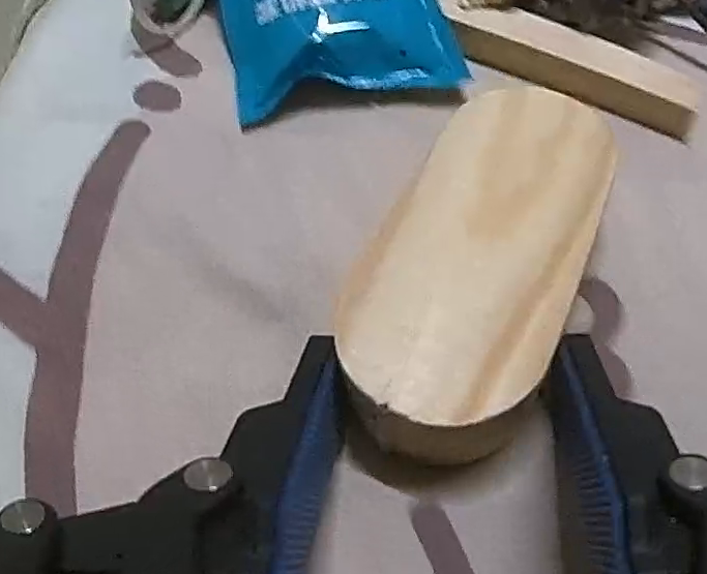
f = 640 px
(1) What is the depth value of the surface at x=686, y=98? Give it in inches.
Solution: 6.3
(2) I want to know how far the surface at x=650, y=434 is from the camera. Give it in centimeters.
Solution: 8.6
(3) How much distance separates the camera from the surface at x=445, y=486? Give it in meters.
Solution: 0.116
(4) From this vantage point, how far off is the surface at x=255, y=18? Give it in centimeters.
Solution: 16.8
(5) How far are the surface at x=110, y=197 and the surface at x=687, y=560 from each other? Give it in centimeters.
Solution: 14.1
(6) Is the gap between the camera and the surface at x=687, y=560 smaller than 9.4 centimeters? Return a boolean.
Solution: True
